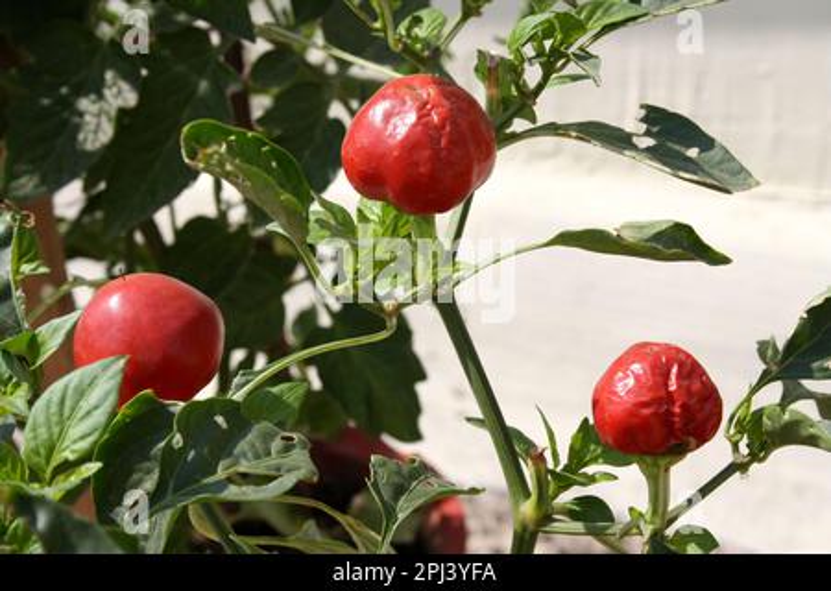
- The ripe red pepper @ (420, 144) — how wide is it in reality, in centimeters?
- Looks like 3.6 centimeters.
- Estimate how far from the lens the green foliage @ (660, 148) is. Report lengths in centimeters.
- Maybe 54.7 centimeters.
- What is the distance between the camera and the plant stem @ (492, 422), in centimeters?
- About 53.7 centimeters from the camera.
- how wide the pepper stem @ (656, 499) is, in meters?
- Roughly 0.005 meters.
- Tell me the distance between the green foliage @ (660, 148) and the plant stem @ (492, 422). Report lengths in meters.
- Best guess: 0.084 meters.
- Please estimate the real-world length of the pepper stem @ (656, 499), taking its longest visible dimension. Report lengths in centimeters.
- Probably 2.4 centimeters.
